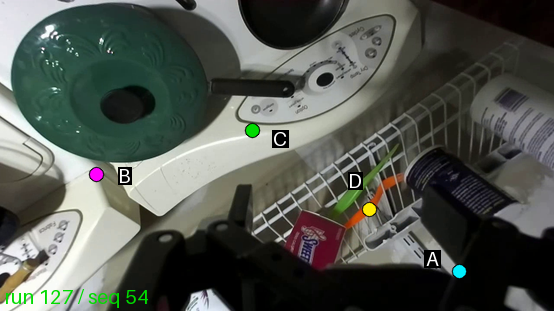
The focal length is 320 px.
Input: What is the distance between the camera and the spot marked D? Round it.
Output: 20 in
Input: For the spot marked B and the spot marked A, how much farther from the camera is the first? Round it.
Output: 21 in
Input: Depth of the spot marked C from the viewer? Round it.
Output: 24 in
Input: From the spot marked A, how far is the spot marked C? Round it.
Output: 21 in
